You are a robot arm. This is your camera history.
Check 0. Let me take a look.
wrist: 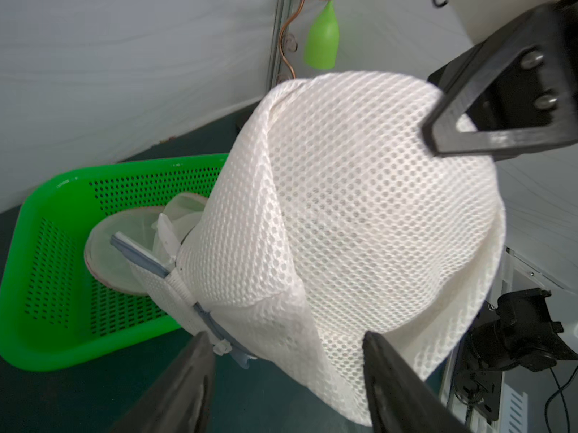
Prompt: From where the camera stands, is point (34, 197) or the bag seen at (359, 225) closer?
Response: the bag seen at (359, 225)

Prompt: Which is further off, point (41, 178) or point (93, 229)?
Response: point (41, 178)

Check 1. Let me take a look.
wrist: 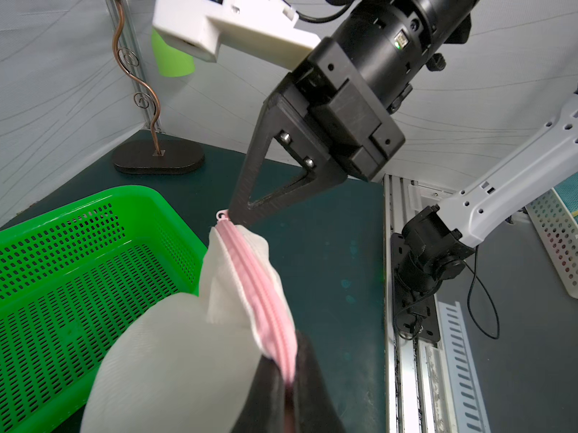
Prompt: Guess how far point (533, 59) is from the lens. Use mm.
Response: 442 millimeters

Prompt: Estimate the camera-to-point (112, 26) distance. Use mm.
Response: 585 millimeters

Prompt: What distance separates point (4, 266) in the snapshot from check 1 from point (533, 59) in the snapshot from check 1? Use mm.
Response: 920 millimeters

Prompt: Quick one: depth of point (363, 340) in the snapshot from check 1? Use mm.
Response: 384 millimeters

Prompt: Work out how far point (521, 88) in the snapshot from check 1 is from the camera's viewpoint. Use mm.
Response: 475 millimeters

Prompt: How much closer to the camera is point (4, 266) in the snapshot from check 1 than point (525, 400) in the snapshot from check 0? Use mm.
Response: 72 millimeters

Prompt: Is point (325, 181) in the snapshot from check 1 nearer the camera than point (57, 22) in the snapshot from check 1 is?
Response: yep

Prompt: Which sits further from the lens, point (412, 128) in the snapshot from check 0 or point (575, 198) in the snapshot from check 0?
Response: point (575, 198) in the snapshot from check 0

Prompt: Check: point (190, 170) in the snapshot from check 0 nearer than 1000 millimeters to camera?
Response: yep

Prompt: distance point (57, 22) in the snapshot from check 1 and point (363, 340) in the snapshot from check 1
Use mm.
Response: 804 millimeters

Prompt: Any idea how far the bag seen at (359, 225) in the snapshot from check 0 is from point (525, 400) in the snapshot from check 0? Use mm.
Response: 551 millimeters

